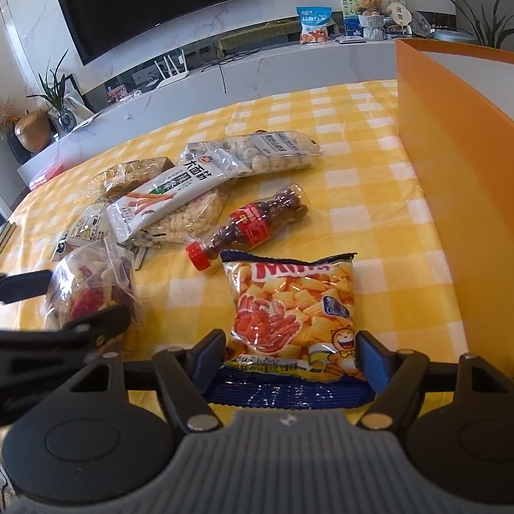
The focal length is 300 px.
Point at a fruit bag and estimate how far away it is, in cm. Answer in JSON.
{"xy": [94, 289], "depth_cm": 14.0}
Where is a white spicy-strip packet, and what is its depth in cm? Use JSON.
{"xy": [165, 198], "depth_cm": 23.1}
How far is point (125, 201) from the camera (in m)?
0.24
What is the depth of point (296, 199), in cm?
21.9
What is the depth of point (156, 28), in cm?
119.3
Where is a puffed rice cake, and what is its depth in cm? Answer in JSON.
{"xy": [193, 218], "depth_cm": 23.0}
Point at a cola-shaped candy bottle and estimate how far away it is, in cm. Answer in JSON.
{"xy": [252, 225], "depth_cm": 20.2}
